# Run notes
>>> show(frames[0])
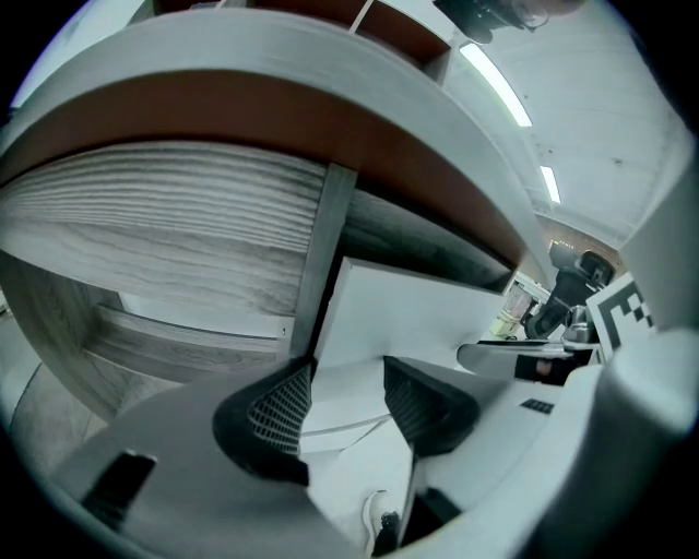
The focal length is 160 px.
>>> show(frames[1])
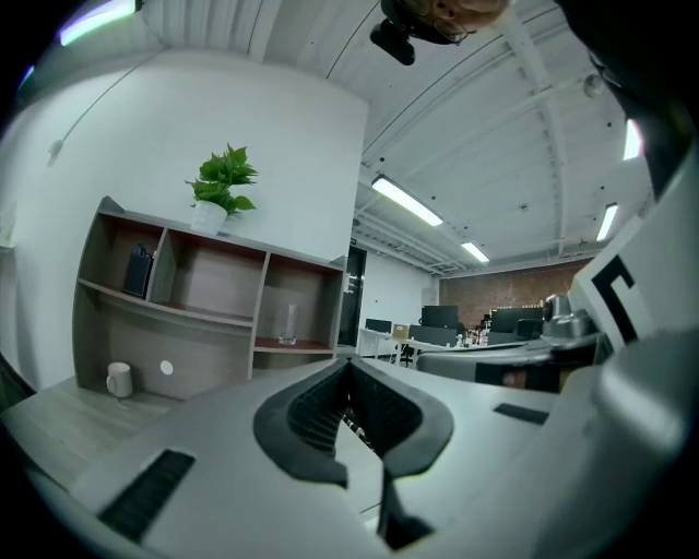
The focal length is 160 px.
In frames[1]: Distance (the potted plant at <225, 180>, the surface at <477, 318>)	5553 mm
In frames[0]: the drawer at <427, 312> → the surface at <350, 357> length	54 mm
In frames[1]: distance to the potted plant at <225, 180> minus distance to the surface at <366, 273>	-3576 mm
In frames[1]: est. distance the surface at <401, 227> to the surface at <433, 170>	1456 mm
